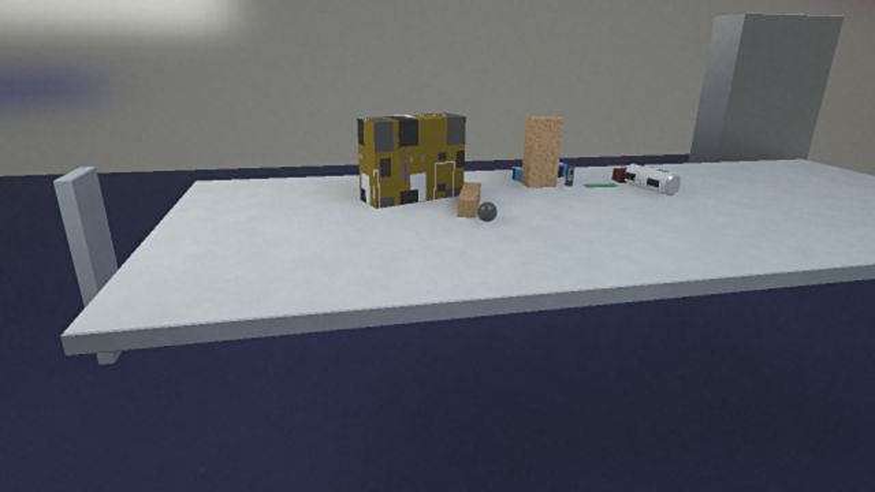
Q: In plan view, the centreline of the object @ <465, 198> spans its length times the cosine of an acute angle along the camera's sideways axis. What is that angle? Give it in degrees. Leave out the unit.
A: 82
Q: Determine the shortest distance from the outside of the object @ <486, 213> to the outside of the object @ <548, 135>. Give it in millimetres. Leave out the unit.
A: 279
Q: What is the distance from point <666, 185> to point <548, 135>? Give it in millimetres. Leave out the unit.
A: 295
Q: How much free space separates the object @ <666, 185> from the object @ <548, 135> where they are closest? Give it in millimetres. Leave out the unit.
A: 179
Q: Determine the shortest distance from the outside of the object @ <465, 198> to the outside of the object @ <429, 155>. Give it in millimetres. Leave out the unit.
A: 21
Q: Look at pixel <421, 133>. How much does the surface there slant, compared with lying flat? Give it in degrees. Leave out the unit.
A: 90
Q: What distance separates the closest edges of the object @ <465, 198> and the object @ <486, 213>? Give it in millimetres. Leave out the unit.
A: 10
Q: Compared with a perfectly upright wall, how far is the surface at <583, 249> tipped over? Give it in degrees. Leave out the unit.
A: 90
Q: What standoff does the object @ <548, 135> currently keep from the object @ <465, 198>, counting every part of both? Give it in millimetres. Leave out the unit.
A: 164
